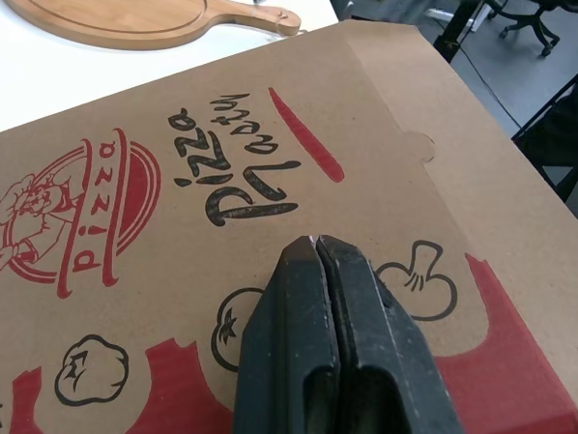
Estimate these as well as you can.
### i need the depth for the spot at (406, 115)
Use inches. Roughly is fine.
Its depth is about 5 inches.

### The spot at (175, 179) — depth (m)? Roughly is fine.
Roughly 0.14 meters.

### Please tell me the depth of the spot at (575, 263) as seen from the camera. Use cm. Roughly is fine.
That's 10 centimeters.

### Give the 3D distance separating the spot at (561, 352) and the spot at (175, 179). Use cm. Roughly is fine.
The distance is about 12 centimeters.

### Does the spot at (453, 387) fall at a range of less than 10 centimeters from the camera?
Yes.

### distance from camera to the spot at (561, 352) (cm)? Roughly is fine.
About 9 centimeters from the camera.

